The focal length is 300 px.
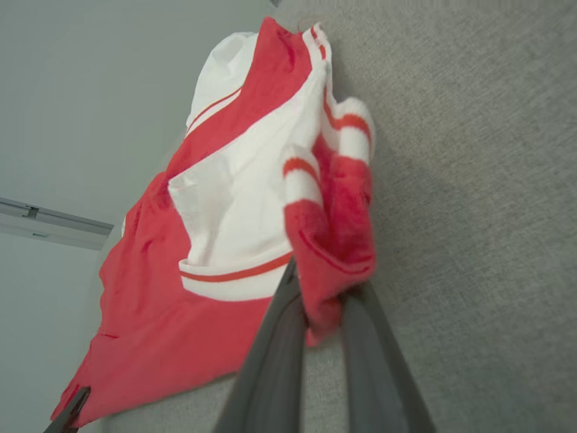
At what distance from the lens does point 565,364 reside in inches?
3.15

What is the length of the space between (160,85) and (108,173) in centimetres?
37.6

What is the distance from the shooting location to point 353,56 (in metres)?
0.175

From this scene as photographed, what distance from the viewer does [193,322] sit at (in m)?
0.196

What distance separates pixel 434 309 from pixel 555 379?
1.59 inches

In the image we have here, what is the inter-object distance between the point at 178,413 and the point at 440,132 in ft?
0.847

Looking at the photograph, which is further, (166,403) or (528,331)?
(166,403)

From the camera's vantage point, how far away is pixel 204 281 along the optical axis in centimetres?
18.3

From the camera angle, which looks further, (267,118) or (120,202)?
(120,202)

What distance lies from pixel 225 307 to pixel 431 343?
0.114m

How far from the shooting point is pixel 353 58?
175 mm

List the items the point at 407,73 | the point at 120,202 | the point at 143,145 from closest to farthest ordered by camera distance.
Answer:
the point at 407,73 < the point at 143,145 < the point at 120,202

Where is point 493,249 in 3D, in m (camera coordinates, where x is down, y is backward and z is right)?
(0.012, -0.099, 0.073)

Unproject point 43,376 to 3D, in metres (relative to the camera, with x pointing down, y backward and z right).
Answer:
(0.432, -0.820, -0.663)

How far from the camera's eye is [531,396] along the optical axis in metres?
0.085

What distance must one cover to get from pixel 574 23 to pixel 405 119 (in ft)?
0.224

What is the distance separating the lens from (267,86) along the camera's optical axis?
215mm

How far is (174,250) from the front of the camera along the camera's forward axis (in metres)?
0.267

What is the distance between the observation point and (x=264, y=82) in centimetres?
21.8

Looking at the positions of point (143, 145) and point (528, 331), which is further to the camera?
point (143, 145)

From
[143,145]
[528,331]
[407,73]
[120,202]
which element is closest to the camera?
[528,331]

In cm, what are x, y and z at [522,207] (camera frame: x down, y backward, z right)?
(-0.3, -9.5, 8.1)

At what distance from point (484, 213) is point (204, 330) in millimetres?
168
